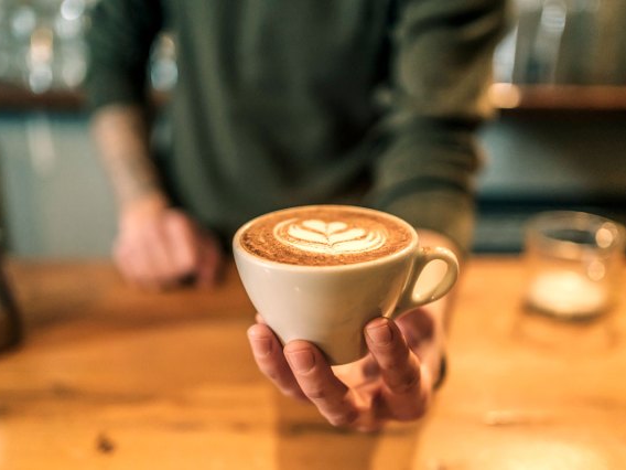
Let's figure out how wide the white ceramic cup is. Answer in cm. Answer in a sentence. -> The width across the white ceramic cup works out to 10.4 cm.
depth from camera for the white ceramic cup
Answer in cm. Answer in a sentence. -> From the lens, the white ceramic cup is about 42.6 cm away.
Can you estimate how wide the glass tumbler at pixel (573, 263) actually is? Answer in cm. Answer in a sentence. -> A gripper closing on the glass tumbler at pixel (573, 263) needs an opening of about 8.0 cm.
